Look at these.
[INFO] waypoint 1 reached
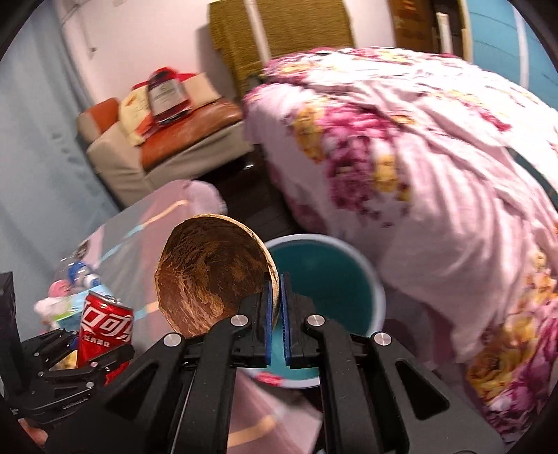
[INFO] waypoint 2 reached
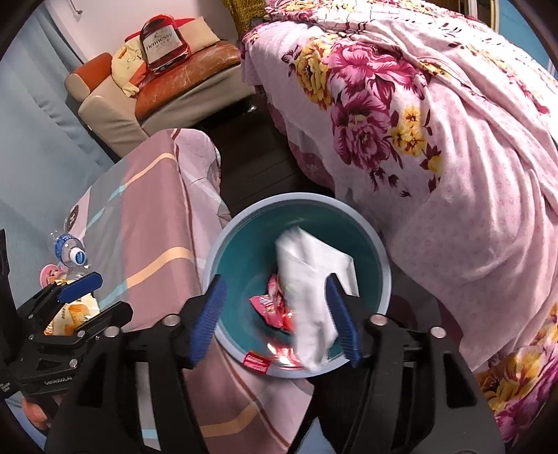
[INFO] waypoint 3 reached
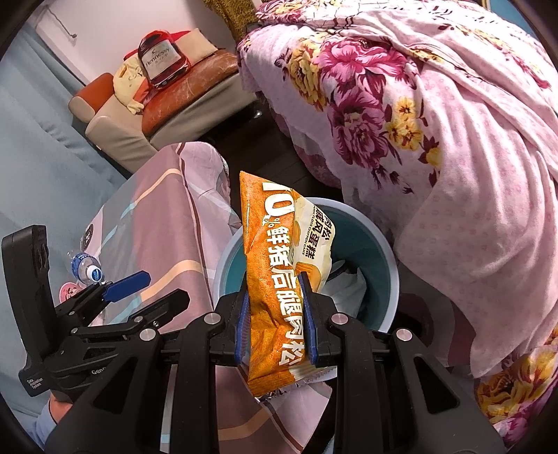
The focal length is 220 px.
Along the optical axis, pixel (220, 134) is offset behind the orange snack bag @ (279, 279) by 45 in.
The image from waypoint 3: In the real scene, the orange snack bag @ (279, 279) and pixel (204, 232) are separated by 10 in, point to point.
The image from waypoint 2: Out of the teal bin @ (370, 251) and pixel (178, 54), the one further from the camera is pixel (178, 54).
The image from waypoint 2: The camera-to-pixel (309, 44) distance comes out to 10 in.
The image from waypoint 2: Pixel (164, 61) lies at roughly 34 in from the camera.
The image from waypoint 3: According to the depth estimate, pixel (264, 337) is 4 in from the camera.
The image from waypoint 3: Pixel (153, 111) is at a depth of 36 in.
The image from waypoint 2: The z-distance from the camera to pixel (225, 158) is 42 in.
